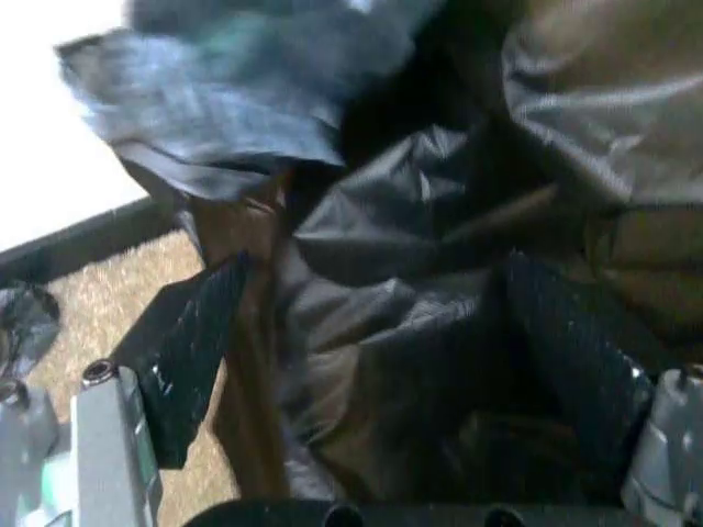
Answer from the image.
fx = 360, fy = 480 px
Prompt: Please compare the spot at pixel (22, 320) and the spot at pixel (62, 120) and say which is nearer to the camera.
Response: The spot at pixel (62, 120) is closer.

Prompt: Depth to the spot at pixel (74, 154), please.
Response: Roughly 12.7 inches.

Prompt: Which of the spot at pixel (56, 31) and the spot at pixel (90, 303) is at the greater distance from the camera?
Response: It would be the spot at pixel (90, 303).

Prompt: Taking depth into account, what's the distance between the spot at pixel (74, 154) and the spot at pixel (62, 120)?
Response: Roughly 1.2 inches.

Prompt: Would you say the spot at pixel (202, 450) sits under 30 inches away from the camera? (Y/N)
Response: Y

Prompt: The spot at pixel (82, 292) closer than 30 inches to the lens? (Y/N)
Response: Y

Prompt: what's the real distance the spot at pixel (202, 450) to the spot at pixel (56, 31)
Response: Roughly 11.3 inches in a straight line.

